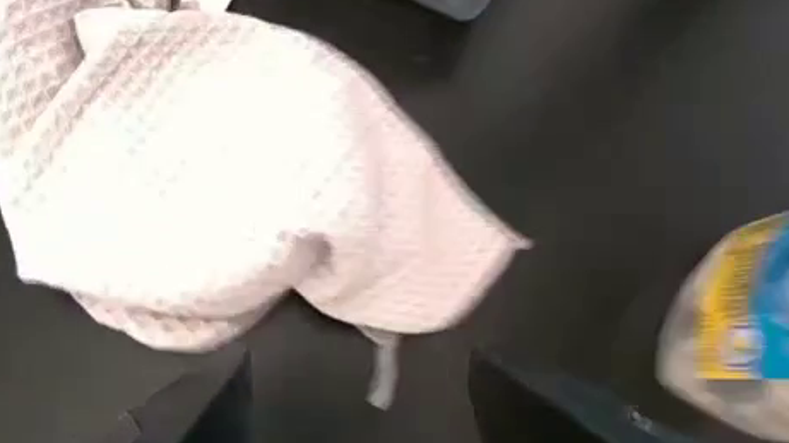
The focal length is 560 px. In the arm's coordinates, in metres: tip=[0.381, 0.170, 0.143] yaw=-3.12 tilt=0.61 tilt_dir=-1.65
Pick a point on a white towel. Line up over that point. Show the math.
White towel: pixel (219, 178)
Spot straight below the gripper: (315, 409)
Error right in the picture ≈ -0.042 m
Error up in the picture ≈ 0.091 m
Picture right, in the arm's axes = (cos(yaw), sin(yaw)) = (cos(-3.12), sin(-3.12)) = (-1.000, -0.022)
Picture up, in the arm's axes = (-sin(yaw), cos(yaw)) = (0.022, -1.000)
Move = error right × picture right + error up × picture up = -0.042 × (-1.000, -0.022) + 0.091 × (0.022, -1.000) = (0.044, -0.090) m
New position = tip + move = (0.381, 0.170) + (0.044, -0.090) = (0.425, 0.080) m
Length of the move = √(0.044² + (-0.090)²) = 0.100 m
Lined up already (within 0.02 m)? 0.100 ≥ 0.02, so no
